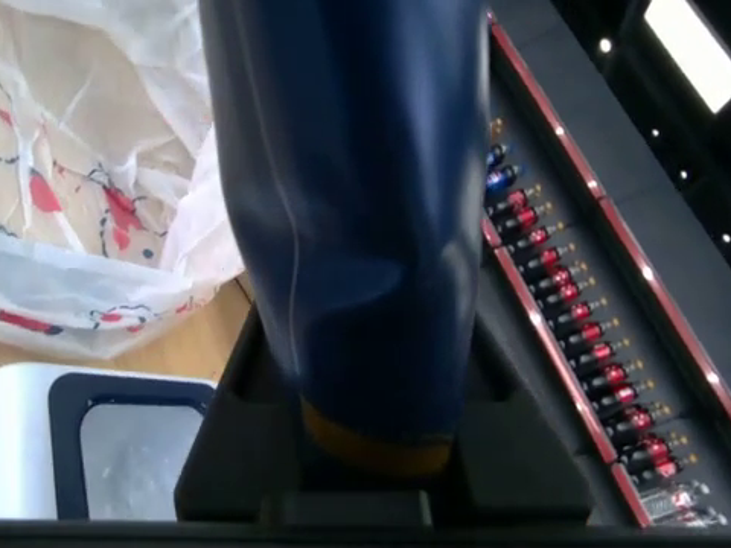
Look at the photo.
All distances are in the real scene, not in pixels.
The spot at pixel column 655, row 204 and the spot at pixel column 101, row 468: distance? Use a full sentence. Answer: The spot at pixel column 655, row 204 and the spot at pixel column 101, row 468 sit about 2269mm from each other.
For the spot at pixel column 235, row 469 and the shopping bag located at column 34, row 168, which is farther from the camera? Use a full sentence. Answer: Of the two, the spot at pixel column 235, row 469 and the shopping bag located at column 34, row 168, the farther is the shopping bag located at column 34, row 168.
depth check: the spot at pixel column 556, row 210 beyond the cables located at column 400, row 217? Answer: No cables in view, so I can't say.
In this photo, does the spot at pixel column 256, row 388 lie less than 39mm from the point the shot was taken from? Answer: No.
